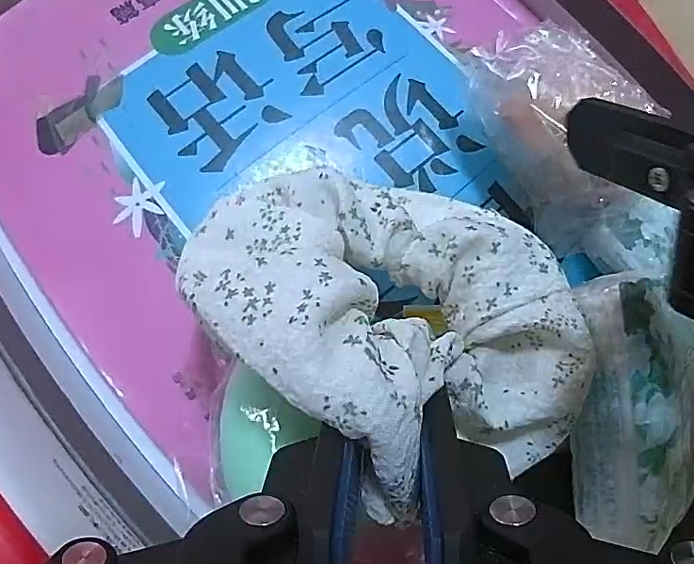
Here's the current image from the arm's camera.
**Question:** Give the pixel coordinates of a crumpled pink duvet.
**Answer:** The camera can't see the crumpled pink duvet from here.

**Question:** Where in the image do you see a white floral scrunchie, and how far from the camera (in inches)?
**Answer:** (x=367, y=298), 4.7 inches

**Question:** Looking at this photo, what's the depth of the surface at (x=630, y=314) (inches)?
**Answer:** Seen from the camera, the surface at (x=630, y=314) lies at a depth of 5.0 inches.

